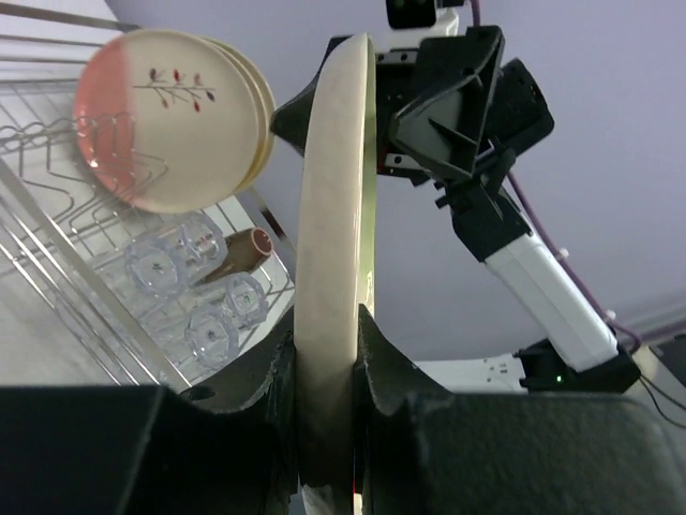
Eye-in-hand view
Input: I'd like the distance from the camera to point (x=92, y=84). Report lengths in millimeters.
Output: 454 millimeters
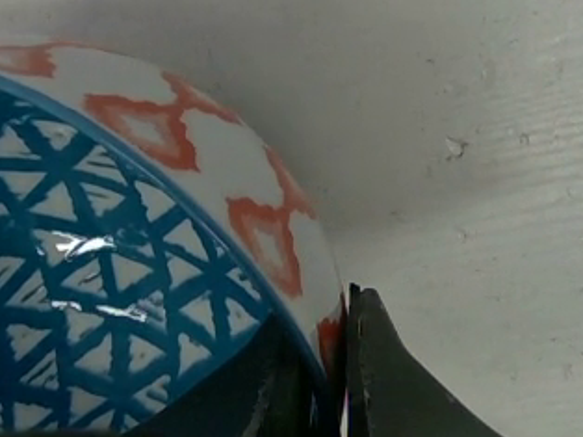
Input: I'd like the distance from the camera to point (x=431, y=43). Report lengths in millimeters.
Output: 155 millimeters
